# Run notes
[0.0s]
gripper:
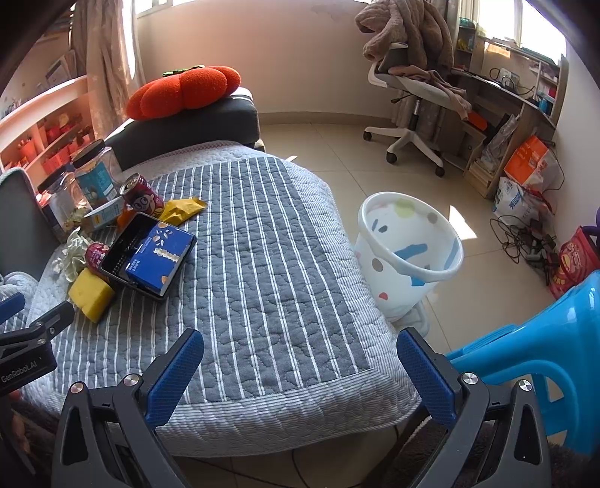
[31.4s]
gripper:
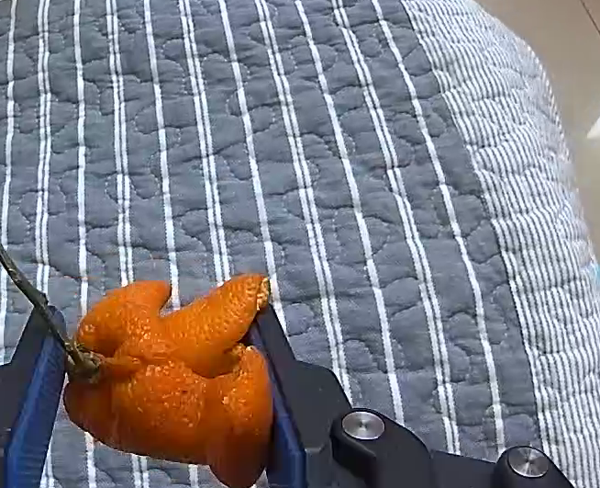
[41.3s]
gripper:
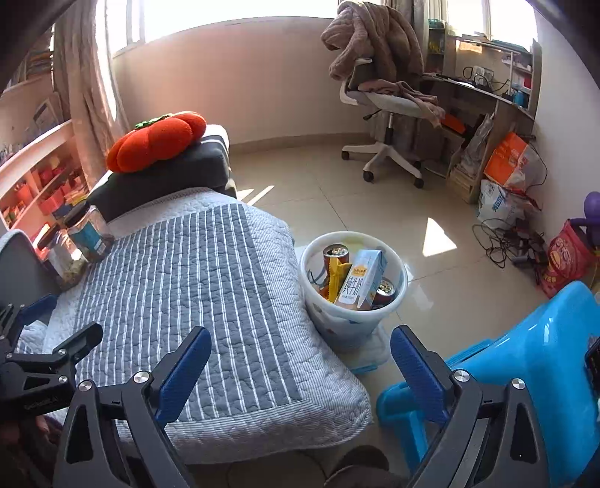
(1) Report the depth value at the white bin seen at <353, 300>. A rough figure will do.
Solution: 35 centimeters
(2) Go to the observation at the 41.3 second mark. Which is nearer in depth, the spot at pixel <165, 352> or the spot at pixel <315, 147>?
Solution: the spot at pixel <165, 352>
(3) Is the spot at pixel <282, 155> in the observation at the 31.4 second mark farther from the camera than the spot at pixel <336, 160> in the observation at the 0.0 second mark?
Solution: nope
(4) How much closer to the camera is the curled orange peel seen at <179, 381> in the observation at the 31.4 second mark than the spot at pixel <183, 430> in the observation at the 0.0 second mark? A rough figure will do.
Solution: 9 centimeters
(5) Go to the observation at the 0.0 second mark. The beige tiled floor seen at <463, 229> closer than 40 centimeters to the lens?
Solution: nope
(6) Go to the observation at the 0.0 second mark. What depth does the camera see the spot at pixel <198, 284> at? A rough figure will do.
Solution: 29 centimeters
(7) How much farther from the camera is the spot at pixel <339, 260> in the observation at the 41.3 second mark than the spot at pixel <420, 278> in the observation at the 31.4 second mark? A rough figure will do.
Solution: 15 centimeters
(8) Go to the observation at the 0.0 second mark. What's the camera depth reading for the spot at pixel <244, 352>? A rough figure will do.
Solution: 24 centimeters
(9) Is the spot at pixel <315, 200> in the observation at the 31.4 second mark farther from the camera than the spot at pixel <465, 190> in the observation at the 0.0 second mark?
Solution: nope
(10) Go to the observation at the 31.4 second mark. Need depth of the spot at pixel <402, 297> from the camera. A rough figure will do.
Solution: 24 centimeters
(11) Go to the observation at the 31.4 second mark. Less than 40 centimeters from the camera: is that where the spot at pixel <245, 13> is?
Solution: yep
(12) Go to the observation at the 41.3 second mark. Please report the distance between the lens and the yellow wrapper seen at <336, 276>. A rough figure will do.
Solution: 38 centimeters
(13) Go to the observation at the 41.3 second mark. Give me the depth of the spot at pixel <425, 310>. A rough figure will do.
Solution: 66 centimeters
